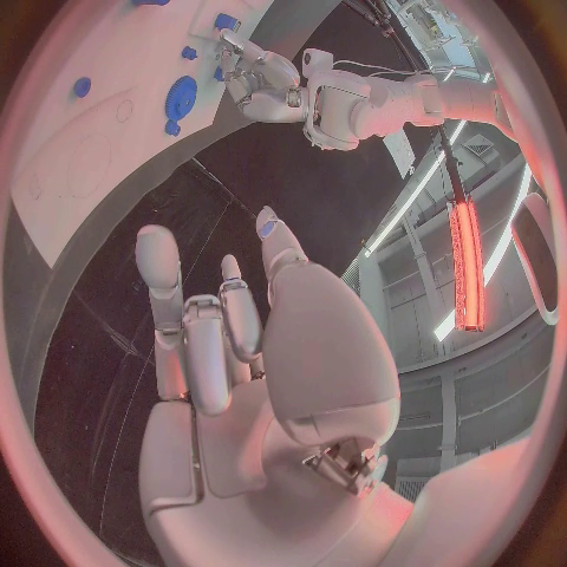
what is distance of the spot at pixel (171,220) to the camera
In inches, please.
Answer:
26.6 in
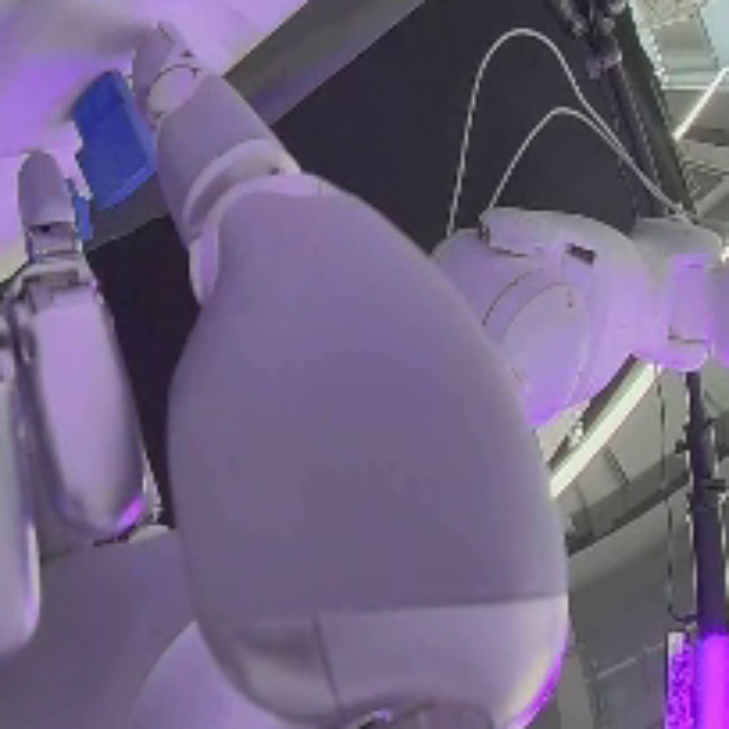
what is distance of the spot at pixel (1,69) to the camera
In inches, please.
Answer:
2.9 in
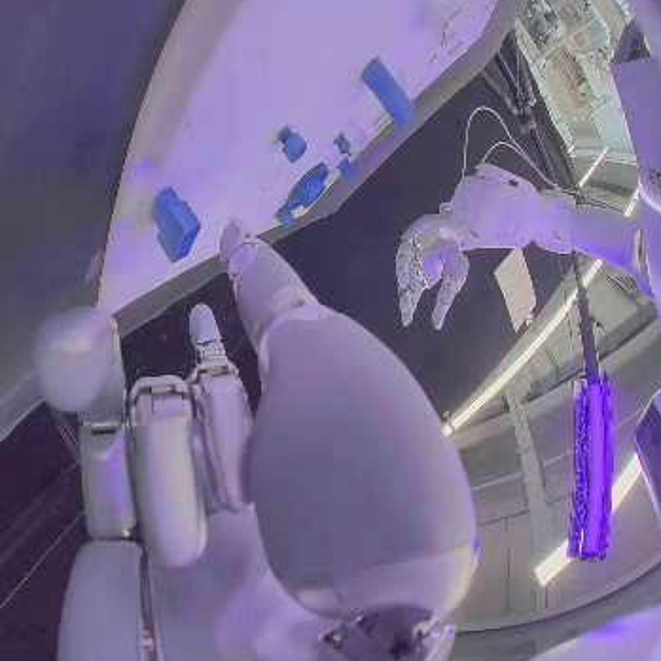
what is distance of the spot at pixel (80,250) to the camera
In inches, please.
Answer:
2.9 in
